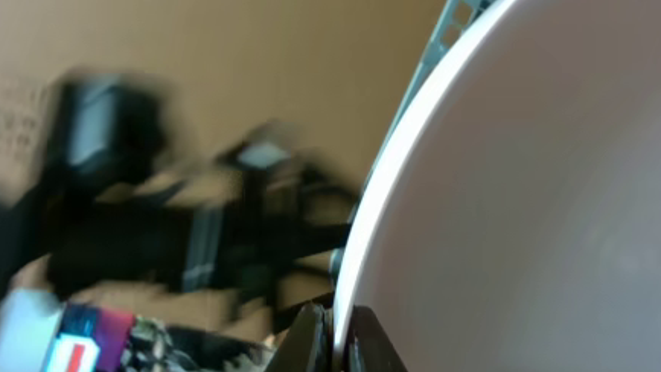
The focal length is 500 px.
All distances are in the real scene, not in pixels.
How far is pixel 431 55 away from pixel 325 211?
425 mm

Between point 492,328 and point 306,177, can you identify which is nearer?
point 492,328

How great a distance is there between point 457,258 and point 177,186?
0.818 ft

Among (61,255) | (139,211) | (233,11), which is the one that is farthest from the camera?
(233,11)

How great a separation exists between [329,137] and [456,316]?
0.68m

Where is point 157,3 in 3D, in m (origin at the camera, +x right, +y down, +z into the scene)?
(-0.234, -0.247, 0.653)

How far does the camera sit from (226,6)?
2.226 feet

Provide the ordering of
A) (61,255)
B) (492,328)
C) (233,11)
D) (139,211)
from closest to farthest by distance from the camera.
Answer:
(492,328)
(61,255)
(139,211)
(233,11)

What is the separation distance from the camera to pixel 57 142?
0.30m

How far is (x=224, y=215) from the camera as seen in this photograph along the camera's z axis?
318mm

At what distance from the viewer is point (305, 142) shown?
78.0 centimetres

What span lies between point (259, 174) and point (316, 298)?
11.1 cm

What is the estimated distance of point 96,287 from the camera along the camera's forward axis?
0.974 ft

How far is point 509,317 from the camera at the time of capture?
13.0cm

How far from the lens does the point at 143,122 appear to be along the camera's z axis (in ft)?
1.01

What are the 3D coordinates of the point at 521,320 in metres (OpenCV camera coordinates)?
(0.050, 0.035, 0.132)

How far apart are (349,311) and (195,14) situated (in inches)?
26.20

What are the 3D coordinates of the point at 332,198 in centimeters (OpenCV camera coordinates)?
(0.2, 0.8, 31.5)

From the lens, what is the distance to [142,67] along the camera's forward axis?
0.68 metres

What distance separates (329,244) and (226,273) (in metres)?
0.07

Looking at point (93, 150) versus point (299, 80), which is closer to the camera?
point (93, 150)

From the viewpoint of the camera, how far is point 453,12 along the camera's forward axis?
634 millimetres
